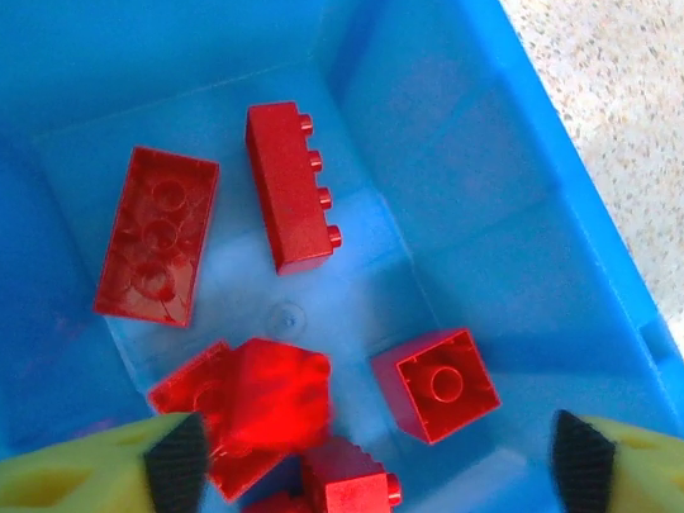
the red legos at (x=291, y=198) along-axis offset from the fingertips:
11.2 cm
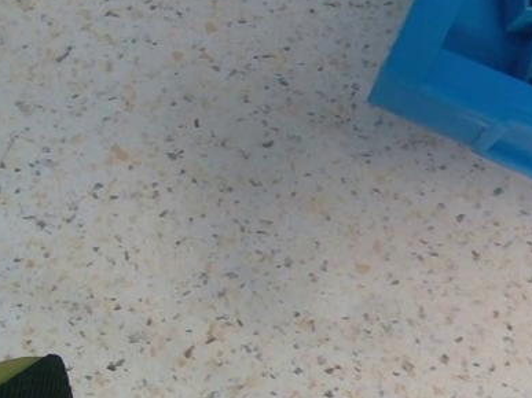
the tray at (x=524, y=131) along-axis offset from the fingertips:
8.3 cm
